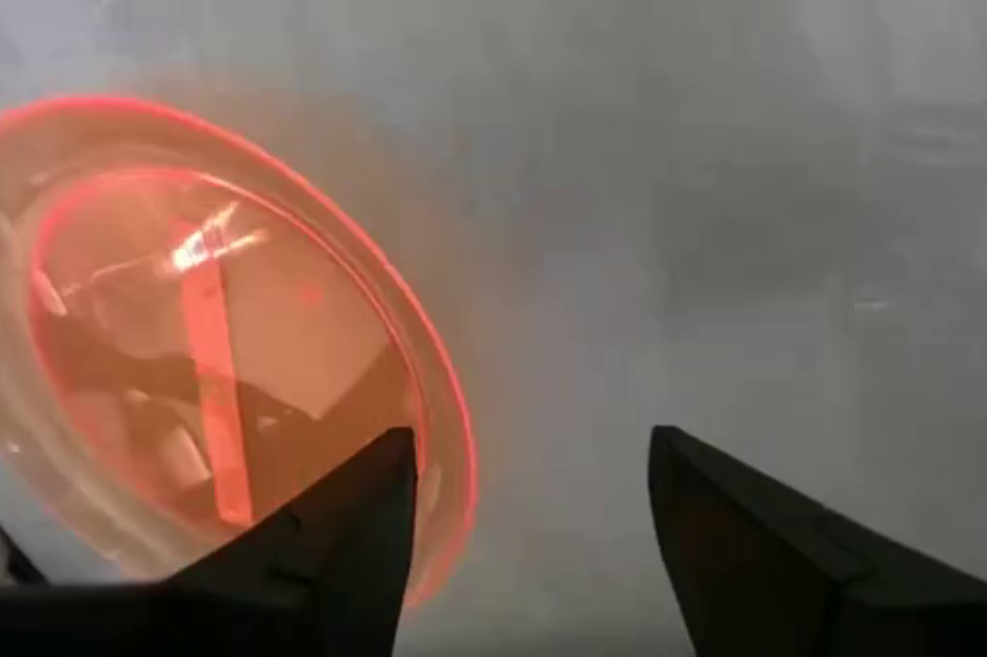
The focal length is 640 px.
Can you tell how far the orange plate seen at <149, 334> is from the camera, in cm? 19.4 centimeters
side-to-side offset of the orange plate seen at <149, 334> from fingertips
I need it in cm. 11.2 centimeters left
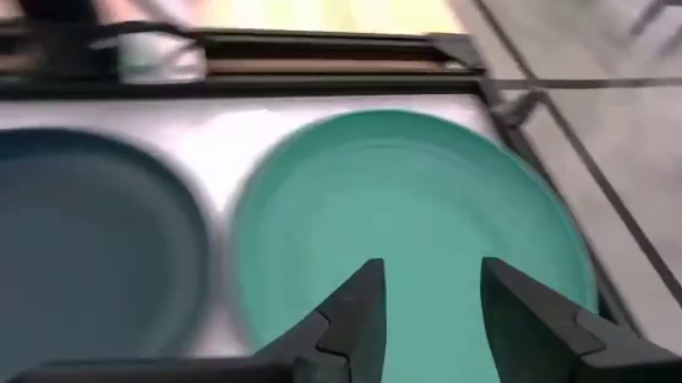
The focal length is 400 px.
Can you tell how far the large teal plate seen at <416, 204> is from the camera, in cm? 31.3 centimeters
side-to-side offset of the black plate seen at <86, 253> from fingertips
I need it in cm. 19.3 centimeters left
